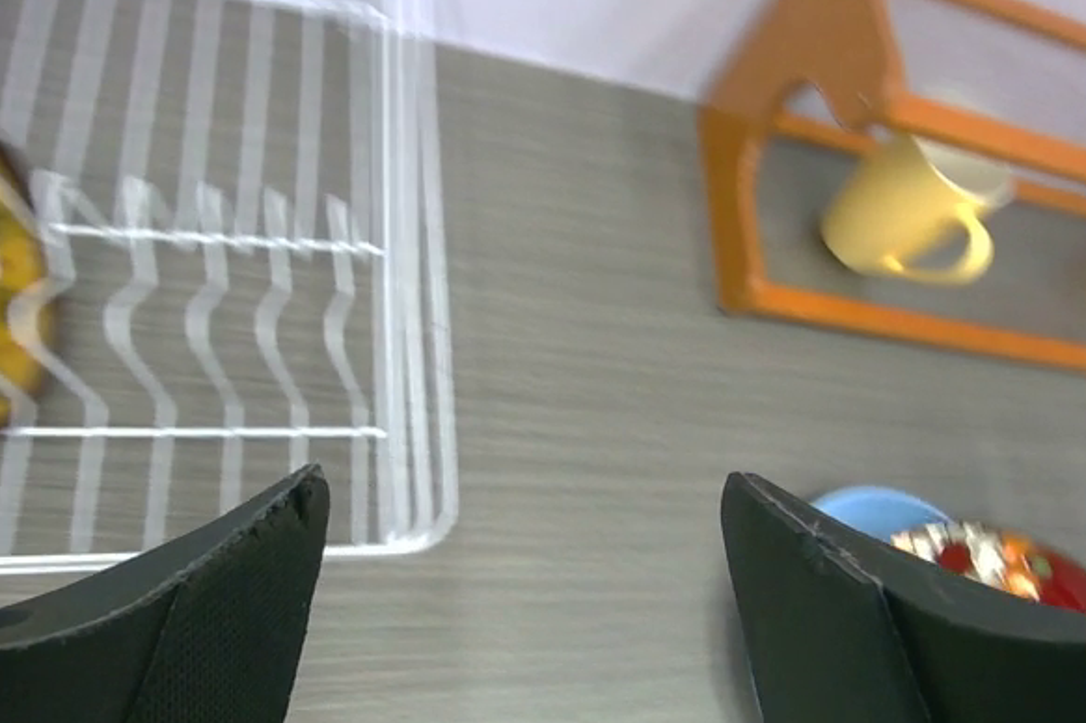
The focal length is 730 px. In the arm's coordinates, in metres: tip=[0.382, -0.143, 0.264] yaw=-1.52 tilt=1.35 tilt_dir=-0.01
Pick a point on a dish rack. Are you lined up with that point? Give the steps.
Dish rack: pixel (218, 118)
Where the gripper would land if it went straight down: (402, 653)
Gap right in the picture ~ -0.138 m
Gap up in the picture ~ 0.300 m
Picture right, in the arm's axes = (cos(yaw), sin(yaw)) = (cos(-1.52), sin(-1.52)) = (0.051, -0.999)
Picture up, in the arm's axes = (-sin(yaw), cos(yaw)) = (0.999, 0.051)
Move = gap right * picture right + gap up * picture up = -0.138 * (0.051, -0.999) + 0.300 * (0.999, 0.051) = (0.293, 0.153) m
Target = tip + move = (0.382, -0.143) + (0.293, 0.153) = (0.675, 0.010) m
Distance to move = sqrt(0.293**2 + 0.153**2) = 0.331 m
Lined up (within 0.02 m)? 0.331 >= 0.02, so no
